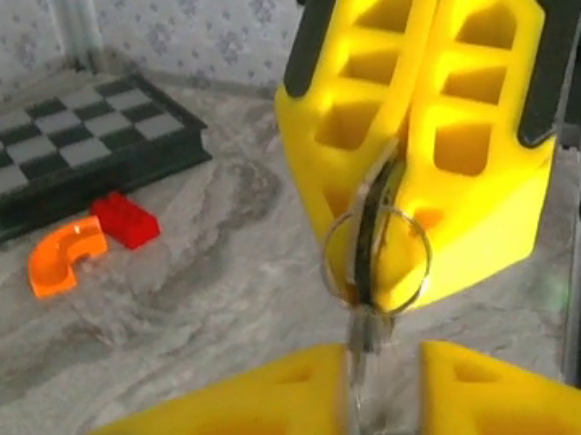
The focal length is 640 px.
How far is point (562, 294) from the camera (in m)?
0.52
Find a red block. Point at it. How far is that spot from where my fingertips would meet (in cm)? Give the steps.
Where the fingertips would meet: pixel (379, 380), depth ≈ 9.3 cm
Red block: pixel (125, 221), depth ≈ 57.0 cm
Ahead = object depth − fingertip depth = 57.0 − 9.3 = 47.7 cm
Right of the fingertips ≈ -22.3 cm
Down from the fingertips ≈ 3.6 cm
Distance = √(ahead² + right² + down²) = √(47.7² + (-22.3)² + 3.6²) = 52.8 cm
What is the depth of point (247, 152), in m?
0.71
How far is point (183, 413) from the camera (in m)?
0.07
